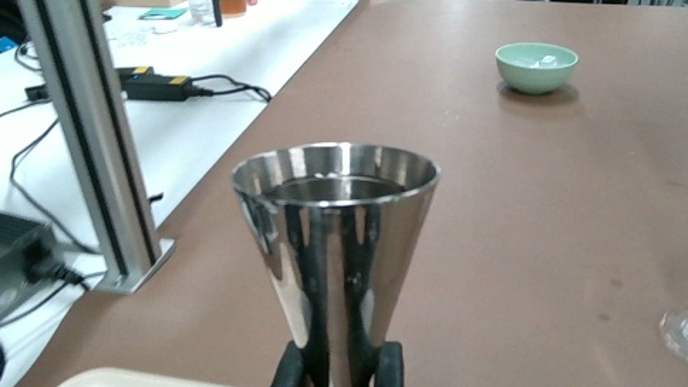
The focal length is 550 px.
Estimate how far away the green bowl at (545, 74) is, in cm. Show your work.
True size ≈ 11.8 cm
Opposite edges: (498, 68), (573, 68)
Size in pixels = 573 - 498 = 75 px
Depth = focal length * true size / size in pixels = 550 * 11.8 / 75 = 86.5 cm
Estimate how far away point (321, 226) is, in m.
0.105
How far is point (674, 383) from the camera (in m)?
0.414
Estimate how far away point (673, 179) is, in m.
0.672
